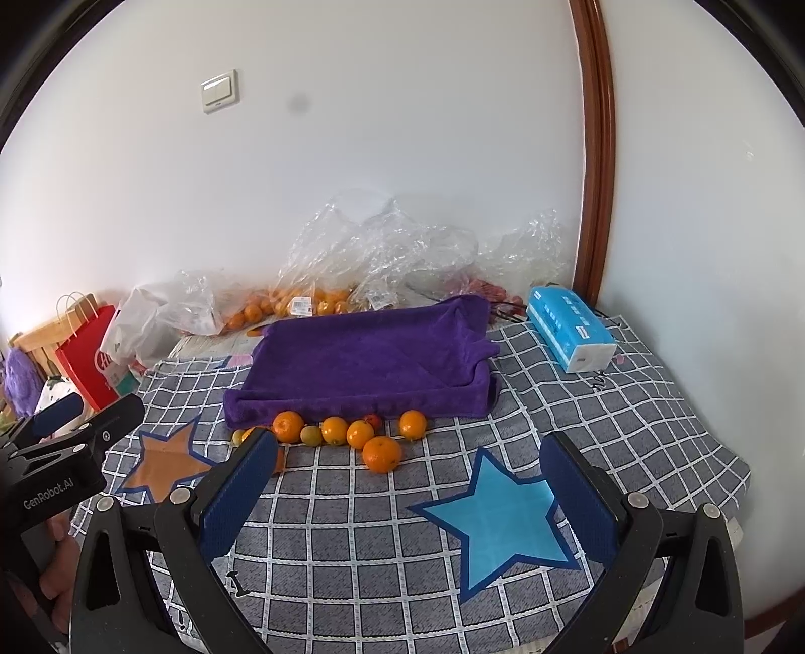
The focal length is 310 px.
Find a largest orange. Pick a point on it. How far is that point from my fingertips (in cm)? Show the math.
Where the fingertips would meet: pixel (410, 428), depth ≈ 12.9 cm
Largest orange: pixel (381, 453), depth ≈ 30.6 cm
Ahead = object depth - fingertip depth = 30.6 - 12.9 = 17.7 cm
Right of the fingertips ≈ -2.8 cm
Down from the fingertips ≈ 7.7 cm
Straight-line distance = sqrt(ahead^2 + right^2 + down^2) = sqrt(17.7^2 + (-2.8)^2 + 7.7^2) = 19.5 cm
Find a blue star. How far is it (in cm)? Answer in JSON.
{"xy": [501, 520], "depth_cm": 25.2}
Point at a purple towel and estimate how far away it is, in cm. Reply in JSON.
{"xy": [387, 364], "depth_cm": 45.5}
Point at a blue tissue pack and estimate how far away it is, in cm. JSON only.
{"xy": [582, 346], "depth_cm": 37.4}
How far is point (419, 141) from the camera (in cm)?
51.4
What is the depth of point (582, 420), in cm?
33.7
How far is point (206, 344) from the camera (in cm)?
54.0
